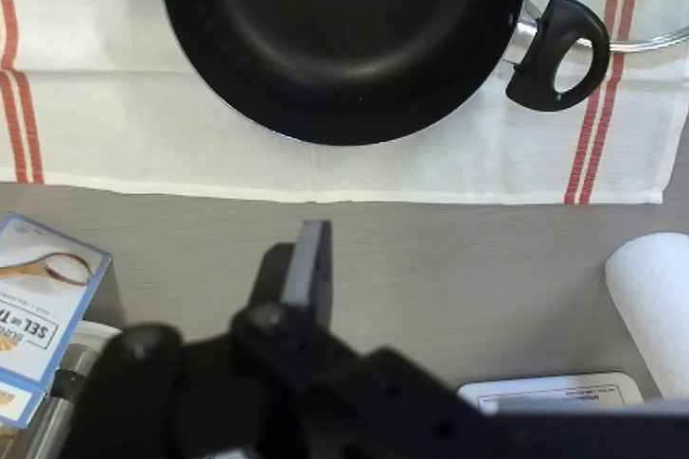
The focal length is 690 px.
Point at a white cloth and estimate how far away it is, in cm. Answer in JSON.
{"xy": [69, 100], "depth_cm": 59.1}
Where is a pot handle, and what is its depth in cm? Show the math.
Pixel: (570, 23)
Edges: (541, 109), (590, 10)
Span in the image = √((590 - 541)² + (109 - 10)²) = 110 px
Real span ≈ 7.6 cm
Depth = focal length · real span / span in the image = 690 · 7.6 / 110 = 47.7 cm
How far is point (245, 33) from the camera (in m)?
0.57
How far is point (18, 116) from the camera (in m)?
0.60
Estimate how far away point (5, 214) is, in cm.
64.4
